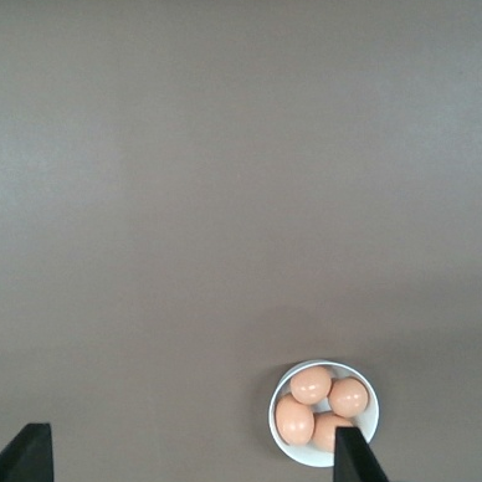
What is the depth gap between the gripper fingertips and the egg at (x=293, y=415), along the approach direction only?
I'd say 13.2 inches.
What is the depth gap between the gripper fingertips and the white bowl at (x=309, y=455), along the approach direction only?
I'd say 13.2 inches.
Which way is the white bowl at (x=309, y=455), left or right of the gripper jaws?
Looks like right.
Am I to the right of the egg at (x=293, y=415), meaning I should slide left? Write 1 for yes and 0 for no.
0
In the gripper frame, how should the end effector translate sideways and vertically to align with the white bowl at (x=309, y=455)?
You'd move 4.0 inches to the right and 7.5 inches down.
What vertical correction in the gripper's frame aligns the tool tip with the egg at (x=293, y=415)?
In the gripper frame, the vertical correction needed to align with the egg at (x=293, y=415) is 5.7 inches down.
